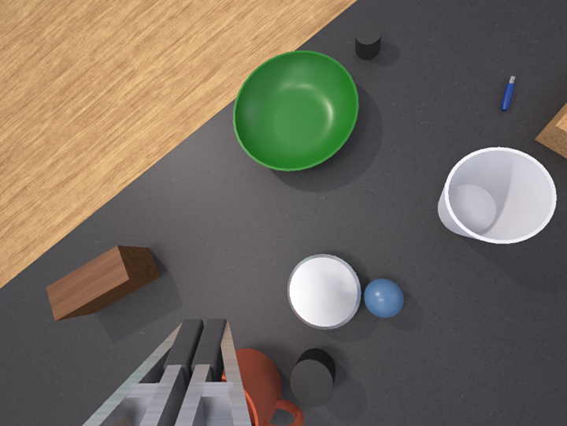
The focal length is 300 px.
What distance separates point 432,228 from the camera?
365mm

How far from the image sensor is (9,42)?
73.79 inches

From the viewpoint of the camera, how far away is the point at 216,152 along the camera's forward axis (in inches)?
17.60

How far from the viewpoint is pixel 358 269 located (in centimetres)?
37.7

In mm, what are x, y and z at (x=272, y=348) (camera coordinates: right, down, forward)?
(-13, 171, 386)

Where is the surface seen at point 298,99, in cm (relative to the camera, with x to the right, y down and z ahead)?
(2.0, -15.8, 42.6)

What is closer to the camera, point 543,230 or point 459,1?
point 543,230

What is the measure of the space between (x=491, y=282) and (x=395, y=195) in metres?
0.14

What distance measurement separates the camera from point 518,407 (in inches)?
12.59

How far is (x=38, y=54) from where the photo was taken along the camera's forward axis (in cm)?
180.2

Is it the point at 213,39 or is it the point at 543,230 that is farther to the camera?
the point at 213,39

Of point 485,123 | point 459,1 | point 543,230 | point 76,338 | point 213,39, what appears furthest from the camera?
point 213,39

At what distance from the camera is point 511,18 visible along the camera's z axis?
1.253 ft

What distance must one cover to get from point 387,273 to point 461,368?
12.5 centimetres

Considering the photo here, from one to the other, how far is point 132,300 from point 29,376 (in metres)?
0.20

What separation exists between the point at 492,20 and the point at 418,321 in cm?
38.6

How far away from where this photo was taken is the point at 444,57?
1.291 ft
